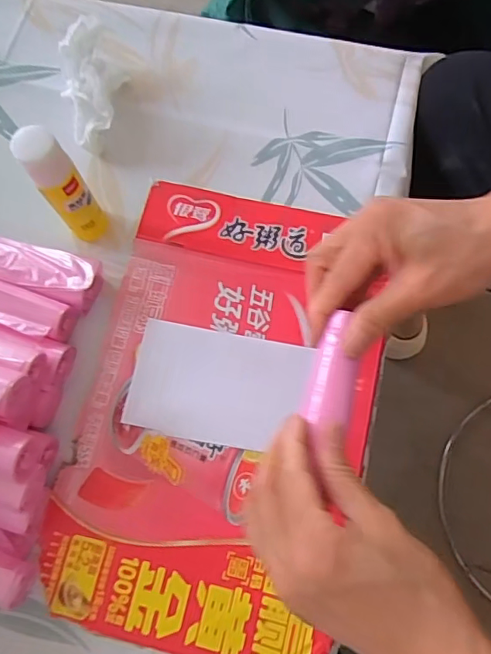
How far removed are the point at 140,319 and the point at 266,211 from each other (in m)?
0.129

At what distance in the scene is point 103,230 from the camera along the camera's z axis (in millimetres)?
412

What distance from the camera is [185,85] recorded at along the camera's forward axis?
1.460ft

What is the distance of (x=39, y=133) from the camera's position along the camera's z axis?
316mm

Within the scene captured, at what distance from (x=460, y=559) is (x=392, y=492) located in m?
0.126

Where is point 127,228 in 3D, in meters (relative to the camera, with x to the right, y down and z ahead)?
(-0.093, -0.079, 0.415)

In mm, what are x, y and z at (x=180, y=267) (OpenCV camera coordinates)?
(-50, -46, 402)

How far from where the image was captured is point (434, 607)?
8.82 inches

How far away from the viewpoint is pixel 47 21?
0.458 metres

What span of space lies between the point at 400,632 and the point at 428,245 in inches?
7.18

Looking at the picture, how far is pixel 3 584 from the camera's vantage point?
329mm

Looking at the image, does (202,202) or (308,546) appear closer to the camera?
(308,546)

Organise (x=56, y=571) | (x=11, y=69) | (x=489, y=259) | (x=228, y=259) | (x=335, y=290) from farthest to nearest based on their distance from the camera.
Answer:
(x=11, y=69), (x=228, y=259), (x=56, y=571), (x=335, y=290), (x=489, y=259)

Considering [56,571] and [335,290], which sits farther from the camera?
[56,571]

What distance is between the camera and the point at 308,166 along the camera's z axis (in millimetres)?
422

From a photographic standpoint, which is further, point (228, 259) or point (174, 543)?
point (228, 259)

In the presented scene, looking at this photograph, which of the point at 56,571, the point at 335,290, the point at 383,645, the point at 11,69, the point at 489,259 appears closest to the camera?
the point at 383,645

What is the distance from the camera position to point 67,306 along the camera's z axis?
379 mm

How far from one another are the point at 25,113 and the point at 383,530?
0.418 metres

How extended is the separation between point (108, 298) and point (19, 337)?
0.071 m

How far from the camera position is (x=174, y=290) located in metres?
0.398

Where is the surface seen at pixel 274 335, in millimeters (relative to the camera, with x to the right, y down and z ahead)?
(22, 6, 386)

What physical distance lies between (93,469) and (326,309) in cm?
19.7
